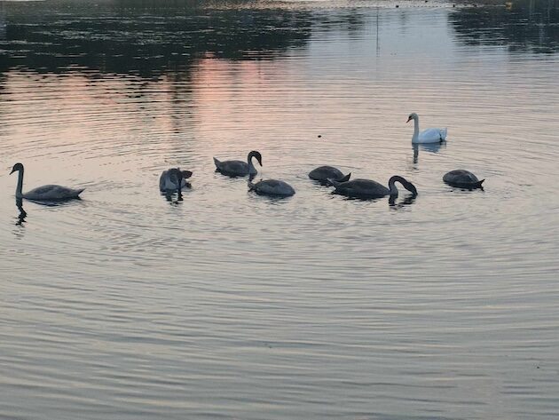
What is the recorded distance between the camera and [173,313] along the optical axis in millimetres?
16344

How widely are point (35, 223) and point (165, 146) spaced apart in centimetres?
893

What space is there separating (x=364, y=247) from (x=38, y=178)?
32.5ft

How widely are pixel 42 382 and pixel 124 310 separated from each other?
3051mm

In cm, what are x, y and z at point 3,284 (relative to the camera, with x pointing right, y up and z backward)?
(-430, -116, -1808)

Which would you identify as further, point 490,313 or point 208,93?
point 208,93

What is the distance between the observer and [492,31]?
72438 millimetres

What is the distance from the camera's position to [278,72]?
50.5 m

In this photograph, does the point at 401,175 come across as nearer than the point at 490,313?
No

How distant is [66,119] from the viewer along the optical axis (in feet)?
120

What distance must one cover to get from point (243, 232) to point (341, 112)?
16801 mm

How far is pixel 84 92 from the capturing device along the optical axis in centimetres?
4384

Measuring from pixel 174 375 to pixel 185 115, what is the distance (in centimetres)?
2395

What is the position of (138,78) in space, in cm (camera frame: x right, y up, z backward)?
(-602, 562, -4959)

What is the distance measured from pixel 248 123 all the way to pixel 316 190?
34.5ft

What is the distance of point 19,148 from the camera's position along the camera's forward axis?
30906 mm

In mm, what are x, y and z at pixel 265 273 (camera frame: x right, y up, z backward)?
(-219, -1015, -18422)

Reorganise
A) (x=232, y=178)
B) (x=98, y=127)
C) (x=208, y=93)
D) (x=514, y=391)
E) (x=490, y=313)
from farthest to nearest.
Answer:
(x=208, y=93) → (x=98, y=127) → (x=232, y=178) → (x=490, y=313) → (x=514, y=391)

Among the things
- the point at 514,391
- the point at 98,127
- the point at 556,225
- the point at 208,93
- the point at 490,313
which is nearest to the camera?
the point at 514,391

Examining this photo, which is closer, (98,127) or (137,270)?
(137,270)

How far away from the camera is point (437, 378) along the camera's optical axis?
13656 mm

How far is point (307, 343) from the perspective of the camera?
15.0 meters

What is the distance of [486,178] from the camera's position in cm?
2641
